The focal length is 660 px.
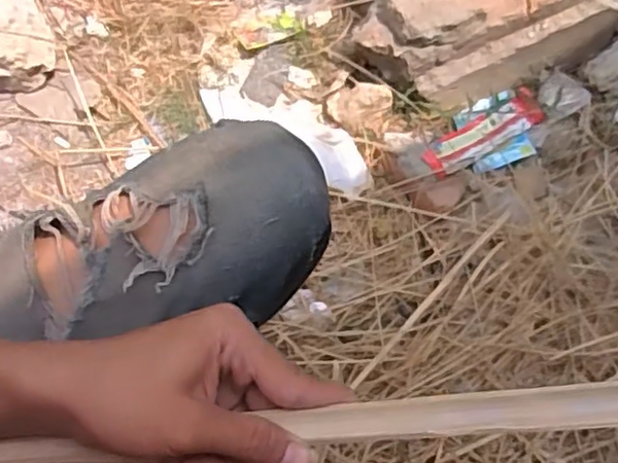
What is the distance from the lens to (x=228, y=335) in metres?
0.314

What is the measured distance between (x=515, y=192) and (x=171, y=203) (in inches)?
28.37

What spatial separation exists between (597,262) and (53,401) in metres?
0.795

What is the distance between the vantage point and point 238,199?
0.387 m

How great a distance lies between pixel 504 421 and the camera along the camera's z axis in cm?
30.7

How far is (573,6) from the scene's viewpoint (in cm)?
98.6

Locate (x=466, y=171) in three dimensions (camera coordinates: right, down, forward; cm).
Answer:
(21.8, -8.1, 98.8)

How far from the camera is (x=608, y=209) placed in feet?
3.087

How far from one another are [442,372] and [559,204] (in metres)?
0.329

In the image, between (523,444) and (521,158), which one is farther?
(521,158)

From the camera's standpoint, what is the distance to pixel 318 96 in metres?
1.053

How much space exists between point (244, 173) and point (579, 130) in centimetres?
77.1

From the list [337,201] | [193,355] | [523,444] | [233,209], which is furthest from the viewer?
[337,201]

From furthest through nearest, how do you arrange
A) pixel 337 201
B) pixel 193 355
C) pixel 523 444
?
pixel 337 201 → pixel 523 444 → pixel 193 355

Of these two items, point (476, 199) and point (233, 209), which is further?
point (476, 199)

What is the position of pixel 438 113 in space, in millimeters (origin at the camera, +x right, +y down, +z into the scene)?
(184, -168, 1021)

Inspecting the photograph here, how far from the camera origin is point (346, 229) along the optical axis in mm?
959

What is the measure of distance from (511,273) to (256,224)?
1.919ft

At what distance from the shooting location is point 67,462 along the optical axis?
1.087ft

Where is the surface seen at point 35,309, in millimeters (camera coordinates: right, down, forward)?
(-172, 49, 396)

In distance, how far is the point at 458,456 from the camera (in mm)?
793

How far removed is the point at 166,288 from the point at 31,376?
0.361 ft

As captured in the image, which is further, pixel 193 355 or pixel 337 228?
pixel 337 228
